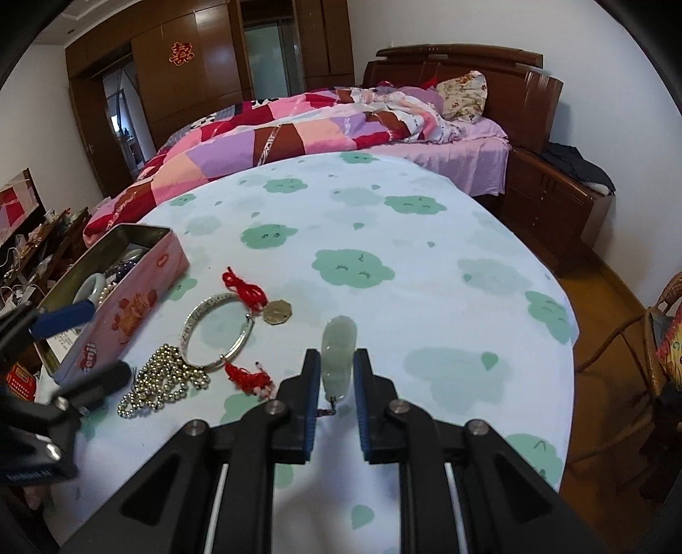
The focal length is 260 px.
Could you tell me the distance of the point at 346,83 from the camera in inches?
102.26

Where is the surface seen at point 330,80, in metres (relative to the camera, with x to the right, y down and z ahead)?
(-0.033, -2.629, 2.488)

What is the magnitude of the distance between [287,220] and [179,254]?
0.414 ft

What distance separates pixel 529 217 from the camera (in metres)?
1.004

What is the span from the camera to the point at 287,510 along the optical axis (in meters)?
0.098

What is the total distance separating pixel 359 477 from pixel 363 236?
0.203m

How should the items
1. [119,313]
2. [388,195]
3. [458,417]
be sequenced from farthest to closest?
[388,195]
[119,313]
[458,417]

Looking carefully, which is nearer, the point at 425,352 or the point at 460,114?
the point at 425,352

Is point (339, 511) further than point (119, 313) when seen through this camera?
No

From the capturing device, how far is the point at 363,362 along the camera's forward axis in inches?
4.25

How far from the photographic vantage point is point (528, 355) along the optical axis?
134mm

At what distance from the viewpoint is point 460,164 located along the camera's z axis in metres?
0.940

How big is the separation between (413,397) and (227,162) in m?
0.888

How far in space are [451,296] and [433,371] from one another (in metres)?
0.065

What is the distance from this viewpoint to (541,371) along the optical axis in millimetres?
124

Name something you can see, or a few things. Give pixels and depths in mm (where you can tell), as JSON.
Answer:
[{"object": "wicker chair", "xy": [657, 341]}, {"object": "pink tin", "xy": [141, 286], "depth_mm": 199}, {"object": "pale green jade pendant", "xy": [339, 356], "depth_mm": 121}, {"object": "patchwork quilt", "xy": [299, 132], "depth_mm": 829}, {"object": "wooden nightstand", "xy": [550, 200]}]

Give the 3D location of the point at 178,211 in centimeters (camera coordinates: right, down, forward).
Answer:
(-24.2, -12.5, 34.6)

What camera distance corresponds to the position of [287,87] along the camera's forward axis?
2.976m
